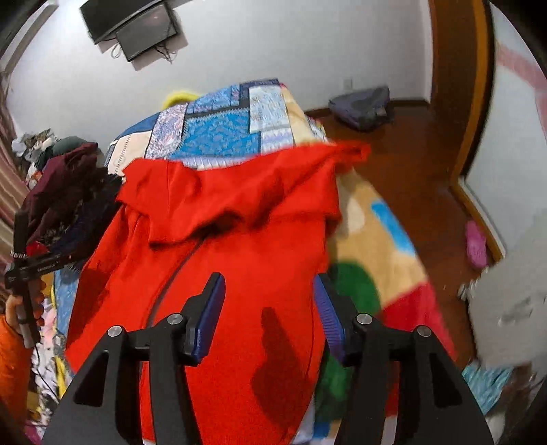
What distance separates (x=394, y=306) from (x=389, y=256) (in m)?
0.062

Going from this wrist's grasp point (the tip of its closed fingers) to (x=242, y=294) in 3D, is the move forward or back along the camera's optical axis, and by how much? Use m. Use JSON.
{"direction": "forward", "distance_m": 0.049}

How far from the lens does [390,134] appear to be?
1.120 m

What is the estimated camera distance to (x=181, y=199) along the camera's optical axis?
0.335 metres

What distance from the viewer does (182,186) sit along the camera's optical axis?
35.0 centimetres

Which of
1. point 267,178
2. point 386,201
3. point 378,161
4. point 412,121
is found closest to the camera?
point 267,178

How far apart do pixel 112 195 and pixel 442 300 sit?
1.096m

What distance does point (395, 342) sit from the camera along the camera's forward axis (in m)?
0.061

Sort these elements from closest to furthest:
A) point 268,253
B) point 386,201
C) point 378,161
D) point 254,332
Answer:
1. point 254,332
2. point 268,253
3. point 386,201
4. point 378,161

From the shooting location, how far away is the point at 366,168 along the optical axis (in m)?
1.002

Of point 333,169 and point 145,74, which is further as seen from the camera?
point 145,74

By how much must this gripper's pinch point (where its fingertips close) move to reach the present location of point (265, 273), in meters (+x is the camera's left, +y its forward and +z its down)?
(0.004, 0.058, 0.006)

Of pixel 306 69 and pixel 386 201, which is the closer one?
pixel 386 201

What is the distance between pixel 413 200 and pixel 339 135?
64.8cm

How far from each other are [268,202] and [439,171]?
118.6 centimetres

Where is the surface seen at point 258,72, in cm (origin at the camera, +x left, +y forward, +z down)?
(6.6, 110.9, -100.6)

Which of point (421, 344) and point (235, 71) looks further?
point (235, 71)

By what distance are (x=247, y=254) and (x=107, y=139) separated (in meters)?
1.790

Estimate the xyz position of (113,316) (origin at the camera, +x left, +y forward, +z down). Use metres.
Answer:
(0.222, 0.219, 0.130)

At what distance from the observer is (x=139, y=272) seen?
0.902 feet

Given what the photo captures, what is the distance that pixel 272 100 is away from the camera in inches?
23.50

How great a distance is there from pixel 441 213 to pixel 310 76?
46.37 inches

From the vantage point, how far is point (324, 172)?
240 mm

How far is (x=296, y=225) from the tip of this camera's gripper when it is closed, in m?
0.098

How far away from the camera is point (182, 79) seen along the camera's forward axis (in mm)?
1054

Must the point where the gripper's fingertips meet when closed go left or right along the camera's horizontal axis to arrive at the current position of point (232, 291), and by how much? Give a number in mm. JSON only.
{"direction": "left", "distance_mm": 33}

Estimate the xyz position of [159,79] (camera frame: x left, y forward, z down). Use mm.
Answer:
(721, 1005, -974)
